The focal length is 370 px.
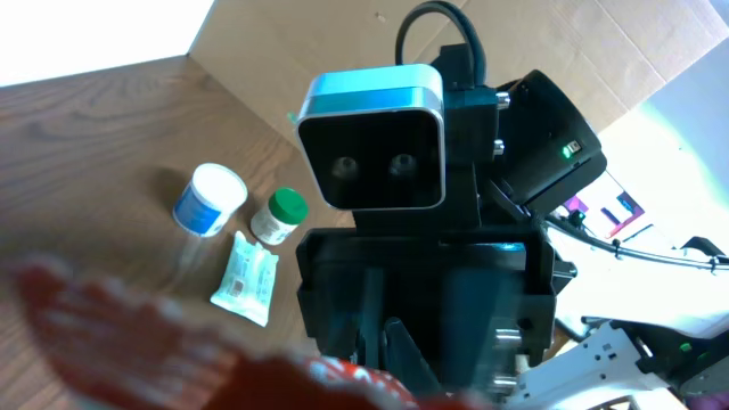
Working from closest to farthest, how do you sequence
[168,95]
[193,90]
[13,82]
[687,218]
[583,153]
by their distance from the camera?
[583,153] < [13,82] < [168,95] < [193,90] < [687,218]

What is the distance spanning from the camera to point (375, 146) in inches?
4.34

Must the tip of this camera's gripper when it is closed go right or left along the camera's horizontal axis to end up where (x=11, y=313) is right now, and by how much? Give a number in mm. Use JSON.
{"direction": "left", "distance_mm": 338}

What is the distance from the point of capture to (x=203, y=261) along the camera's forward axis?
0.53 m

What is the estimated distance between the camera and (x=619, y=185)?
8.165 ft

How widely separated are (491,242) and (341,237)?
0.197 feet

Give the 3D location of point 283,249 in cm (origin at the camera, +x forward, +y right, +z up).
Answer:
(65.9, -15.0, -8.0)

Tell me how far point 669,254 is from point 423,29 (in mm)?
633

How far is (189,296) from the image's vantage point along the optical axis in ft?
1.58

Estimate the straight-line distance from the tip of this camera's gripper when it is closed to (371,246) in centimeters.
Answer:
5.2

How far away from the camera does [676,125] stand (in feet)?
8.09

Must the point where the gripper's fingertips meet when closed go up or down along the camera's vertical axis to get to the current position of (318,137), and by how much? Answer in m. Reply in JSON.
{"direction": "up", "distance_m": 0.054}

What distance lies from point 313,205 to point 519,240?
697 mm

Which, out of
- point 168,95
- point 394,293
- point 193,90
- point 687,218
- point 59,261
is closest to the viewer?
point 394,293

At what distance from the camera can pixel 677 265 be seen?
28.9 cm

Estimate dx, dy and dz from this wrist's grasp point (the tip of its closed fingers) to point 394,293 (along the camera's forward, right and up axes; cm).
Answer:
(4.1, 1.1, 0.1)

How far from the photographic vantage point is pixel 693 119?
243.5 cm

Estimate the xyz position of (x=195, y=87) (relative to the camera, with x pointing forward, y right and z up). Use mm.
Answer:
(807, -377, 259)

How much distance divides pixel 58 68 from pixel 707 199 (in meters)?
3.58

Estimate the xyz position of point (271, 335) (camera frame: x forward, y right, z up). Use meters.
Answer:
(0.527, -0.137, -0.186)

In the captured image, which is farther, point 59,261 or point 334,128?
point 59,261

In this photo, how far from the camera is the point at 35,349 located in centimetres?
34.4

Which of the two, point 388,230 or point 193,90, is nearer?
point 388,230

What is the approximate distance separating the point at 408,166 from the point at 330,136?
26 millimetres

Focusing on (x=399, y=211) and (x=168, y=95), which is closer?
(x=399, y=211)

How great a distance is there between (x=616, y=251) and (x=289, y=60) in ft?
2.50

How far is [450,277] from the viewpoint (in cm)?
13.0
